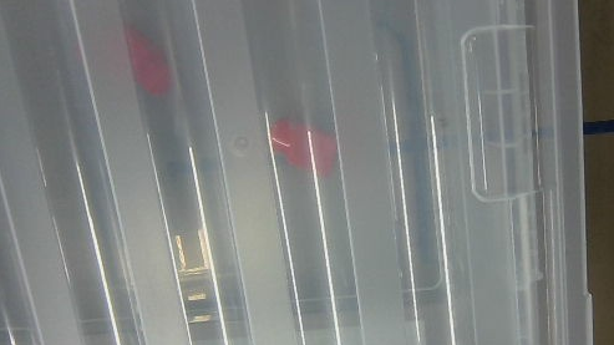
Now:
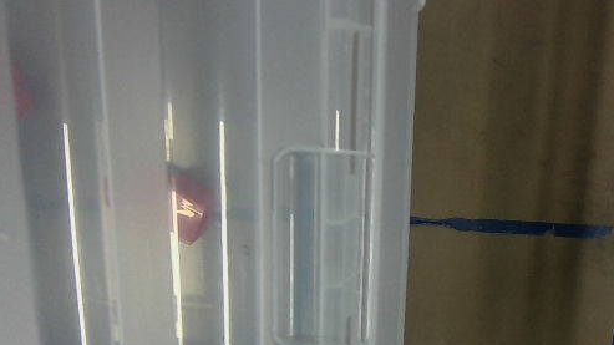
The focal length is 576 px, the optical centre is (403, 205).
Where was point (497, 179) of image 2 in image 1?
[584, 86]
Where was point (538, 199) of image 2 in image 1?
out of view
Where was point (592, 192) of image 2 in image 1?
out of view
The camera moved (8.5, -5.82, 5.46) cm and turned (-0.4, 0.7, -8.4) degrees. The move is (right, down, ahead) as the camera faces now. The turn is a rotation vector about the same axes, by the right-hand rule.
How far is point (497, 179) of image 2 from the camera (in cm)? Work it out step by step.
In image 1: (584, 86)
Lens distortion: small
Corrected for the turn = (584, 86) rotated by (0.4, -0.7, 8.4) degrees = (592, 109)
Shift in x = 592 - 497 = 95 px
Pixels from centre = 592 - 403 = 189 px
Depth = (focal length · move right - pixels from centre · move ahead) / shift = (576 · 8.5 - 189 · 5.46) / 95 = (4896 - 1031.94) / 95 = 3864.06 / 95 = 40.7 cm
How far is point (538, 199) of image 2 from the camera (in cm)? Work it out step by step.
In image 1: out of view, so can't triangulate
Depth ≈ 40.4 cm
